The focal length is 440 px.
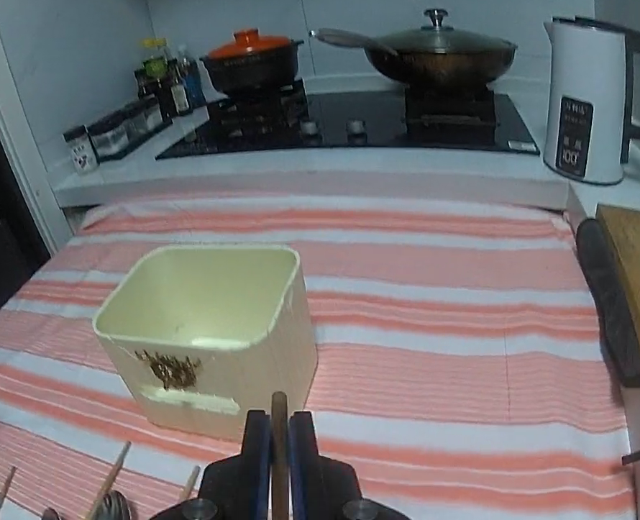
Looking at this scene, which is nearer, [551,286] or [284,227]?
[551,286]

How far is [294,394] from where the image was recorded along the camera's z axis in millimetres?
362

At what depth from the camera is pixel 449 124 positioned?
32.20 inches

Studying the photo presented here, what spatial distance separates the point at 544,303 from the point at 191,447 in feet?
1.312

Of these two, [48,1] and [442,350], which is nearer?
[442,350]

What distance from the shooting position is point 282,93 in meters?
0.962

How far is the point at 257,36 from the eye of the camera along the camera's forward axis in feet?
2.946

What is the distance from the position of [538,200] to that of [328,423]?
0.475m

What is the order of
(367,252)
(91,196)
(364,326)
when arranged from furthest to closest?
(91,196)
(367,252)
(364,326)

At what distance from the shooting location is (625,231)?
0.429 m

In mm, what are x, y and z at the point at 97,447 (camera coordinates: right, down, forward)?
(-216, 181, 364)

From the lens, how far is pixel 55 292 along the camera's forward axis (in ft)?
1.994

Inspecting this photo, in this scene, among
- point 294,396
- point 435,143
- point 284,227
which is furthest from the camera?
point 435,143

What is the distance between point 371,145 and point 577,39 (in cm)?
40.2

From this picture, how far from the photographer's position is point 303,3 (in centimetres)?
106.1

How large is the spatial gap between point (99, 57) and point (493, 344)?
3.669ft

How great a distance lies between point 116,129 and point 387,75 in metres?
0.622

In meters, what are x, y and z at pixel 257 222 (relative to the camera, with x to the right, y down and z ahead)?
(-0.096, -0.059, 0.685)

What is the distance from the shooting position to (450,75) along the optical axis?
0.733m

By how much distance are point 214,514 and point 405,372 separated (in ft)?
1.182

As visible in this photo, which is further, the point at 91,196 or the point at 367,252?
the point at 91,196

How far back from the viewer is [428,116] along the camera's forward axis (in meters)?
0.836

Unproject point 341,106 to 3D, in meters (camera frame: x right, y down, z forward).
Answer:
(0.056, -0.361, 1.000)
